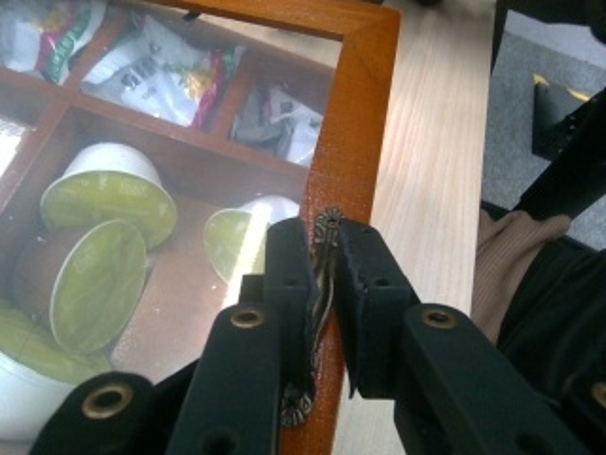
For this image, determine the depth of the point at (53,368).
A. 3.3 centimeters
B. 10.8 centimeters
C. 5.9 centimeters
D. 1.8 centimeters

B

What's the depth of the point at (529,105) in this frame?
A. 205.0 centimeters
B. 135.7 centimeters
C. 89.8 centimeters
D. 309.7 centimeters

B

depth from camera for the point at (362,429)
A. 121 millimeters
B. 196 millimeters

B

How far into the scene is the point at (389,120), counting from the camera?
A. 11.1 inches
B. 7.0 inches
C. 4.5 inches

A

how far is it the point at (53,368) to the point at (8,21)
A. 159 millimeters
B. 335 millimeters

A

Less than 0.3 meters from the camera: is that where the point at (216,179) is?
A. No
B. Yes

B

